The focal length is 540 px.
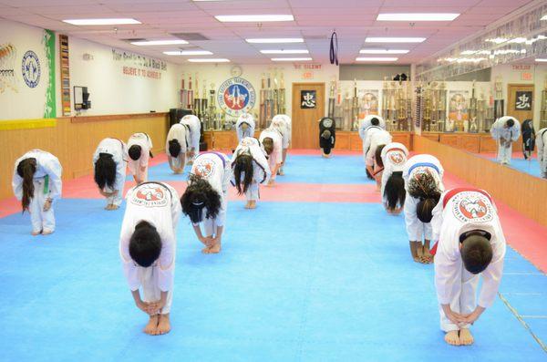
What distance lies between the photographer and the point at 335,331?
3713 millimetres

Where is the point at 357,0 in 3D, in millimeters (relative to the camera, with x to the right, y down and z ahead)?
(1104, -2363, 7102)

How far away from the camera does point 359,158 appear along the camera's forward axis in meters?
14.5

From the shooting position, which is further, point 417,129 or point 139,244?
point 417,129

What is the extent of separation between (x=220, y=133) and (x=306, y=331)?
13290 mm

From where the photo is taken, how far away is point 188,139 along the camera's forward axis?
11.5 meters

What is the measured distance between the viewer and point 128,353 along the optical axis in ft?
11.2

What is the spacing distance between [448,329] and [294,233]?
3.04m

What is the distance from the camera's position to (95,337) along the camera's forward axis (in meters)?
3.62

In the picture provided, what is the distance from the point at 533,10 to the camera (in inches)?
285

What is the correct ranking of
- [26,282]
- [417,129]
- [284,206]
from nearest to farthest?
[26,282]
[284,206]
[417,129]

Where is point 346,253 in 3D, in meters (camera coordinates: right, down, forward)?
(0.76, 0.76, 5.63)

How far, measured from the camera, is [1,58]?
8453 mm

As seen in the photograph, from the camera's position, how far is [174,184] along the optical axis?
32.9 ft

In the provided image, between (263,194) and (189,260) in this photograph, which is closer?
(189,260)

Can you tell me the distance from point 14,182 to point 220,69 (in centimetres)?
1180

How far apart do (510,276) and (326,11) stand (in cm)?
470

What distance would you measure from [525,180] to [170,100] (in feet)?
39.2

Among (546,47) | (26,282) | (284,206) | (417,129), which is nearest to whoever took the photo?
(26,282)

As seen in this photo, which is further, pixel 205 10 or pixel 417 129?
pixel 417 129

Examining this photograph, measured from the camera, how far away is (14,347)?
3.48 meters

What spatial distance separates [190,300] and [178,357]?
0.99 meters

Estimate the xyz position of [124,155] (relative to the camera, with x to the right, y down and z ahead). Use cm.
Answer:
(-213, -36, 775)
